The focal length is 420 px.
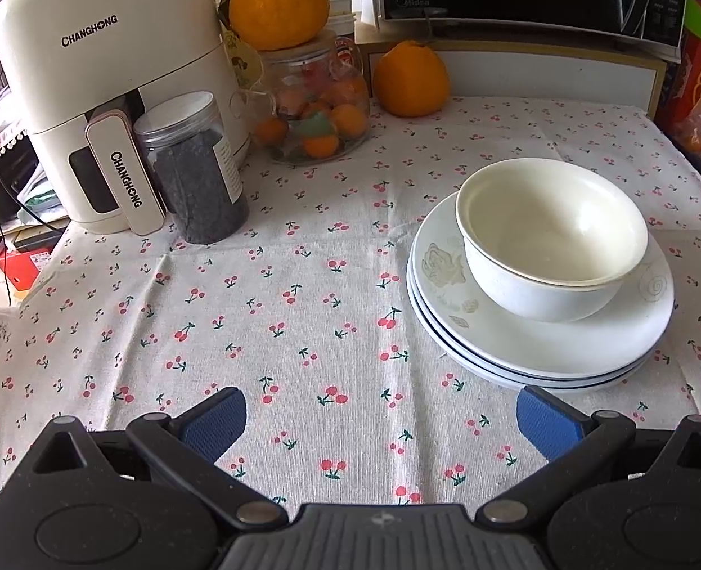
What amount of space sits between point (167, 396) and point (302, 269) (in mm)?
141

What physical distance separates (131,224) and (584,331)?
1.179 ft

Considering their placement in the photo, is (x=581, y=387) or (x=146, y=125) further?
(x=146, y=125)

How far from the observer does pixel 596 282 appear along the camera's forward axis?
0.180 m

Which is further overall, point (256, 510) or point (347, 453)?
point (347, 453)

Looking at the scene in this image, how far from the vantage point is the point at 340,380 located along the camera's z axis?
25.5 centimetres

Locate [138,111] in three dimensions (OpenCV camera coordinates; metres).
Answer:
(-0.189, -0.153, 0.314)

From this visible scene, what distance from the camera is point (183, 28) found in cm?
30.5

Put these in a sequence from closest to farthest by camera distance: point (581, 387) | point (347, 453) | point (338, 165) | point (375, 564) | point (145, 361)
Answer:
point (375, 564) < point (581, 387) < point (347, 453) < point (145, 361) < point (338, 165)

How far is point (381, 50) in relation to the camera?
0.518 m

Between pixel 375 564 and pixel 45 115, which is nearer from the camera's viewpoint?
pixel 375 564

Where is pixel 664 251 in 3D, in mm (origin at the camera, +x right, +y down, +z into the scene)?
(279, -32, 297)

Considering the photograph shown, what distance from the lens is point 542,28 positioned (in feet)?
1.686

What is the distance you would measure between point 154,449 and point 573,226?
269mm

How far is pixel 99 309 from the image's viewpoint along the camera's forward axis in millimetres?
326

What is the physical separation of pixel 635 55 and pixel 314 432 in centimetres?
68.7

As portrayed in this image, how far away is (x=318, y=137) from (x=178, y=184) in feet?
0.522

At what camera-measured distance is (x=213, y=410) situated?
0.114 meters

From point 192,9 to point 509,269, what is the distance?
0.353 metres

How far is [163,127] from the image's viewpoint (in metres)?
0.284

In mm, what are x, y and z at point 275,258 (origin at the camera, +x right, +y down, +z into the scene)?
(-61, -22, 338)

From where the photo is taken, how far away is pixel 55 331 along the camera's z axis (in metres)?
0.316

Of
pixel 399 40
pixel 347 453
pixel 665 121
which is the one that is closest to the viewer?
pixel 347 453
